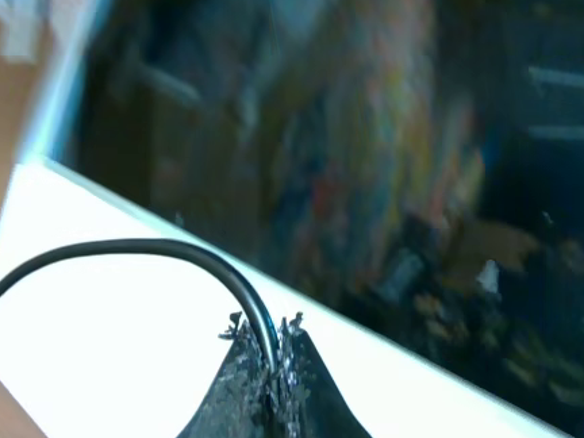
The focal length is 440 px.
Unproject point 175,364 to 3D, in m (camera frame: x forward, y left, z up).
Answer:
(0.557, 0.150, -0.186)

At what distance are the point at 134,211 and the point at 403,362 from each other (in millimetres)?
447

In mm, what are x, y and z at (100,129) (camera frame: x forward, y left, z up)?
(890, 401, 188)

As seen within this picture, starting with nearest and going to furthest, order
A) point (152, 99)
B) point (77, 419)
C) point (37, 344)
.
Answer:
point (77, 419) → point (37, 344) → point (152, 99)

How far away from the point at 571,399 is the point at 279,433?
1.697 ft

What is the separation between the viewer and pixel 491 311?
0.515 metres

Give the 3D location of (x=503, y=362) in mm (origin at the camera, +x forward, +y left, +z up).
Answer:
(498, -232, -158)

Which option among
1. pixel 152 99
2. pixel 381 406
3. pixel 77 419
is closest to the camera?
pixel 381 406

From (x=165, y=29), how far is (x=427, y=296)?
27.85 inches

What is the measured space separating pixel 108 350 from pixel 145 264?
0.455 ft

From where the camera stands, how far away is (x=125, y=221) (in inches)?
26.01

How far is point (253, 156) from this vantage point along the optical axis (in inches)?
28.07

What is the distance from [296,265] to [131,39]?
616 mm

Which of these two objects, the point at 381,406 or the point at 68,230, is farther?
the point at 68,230

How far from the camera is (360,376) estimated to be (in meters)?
0.460

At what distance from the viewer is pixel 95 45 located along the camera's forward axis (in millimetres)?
841

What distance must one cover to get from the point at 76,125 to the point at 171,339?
570 millimetres

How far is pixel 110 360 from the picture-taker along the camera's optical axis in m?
0.616

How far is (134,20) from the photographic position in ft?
2.888

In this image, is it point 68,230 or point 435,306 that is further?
point 68,230

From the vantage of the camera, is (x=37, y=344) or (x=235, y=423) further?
(x=37, y=344)

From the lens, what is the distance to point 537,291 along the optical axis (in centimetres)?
50.0

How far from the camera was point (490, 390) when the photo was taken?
0.496m
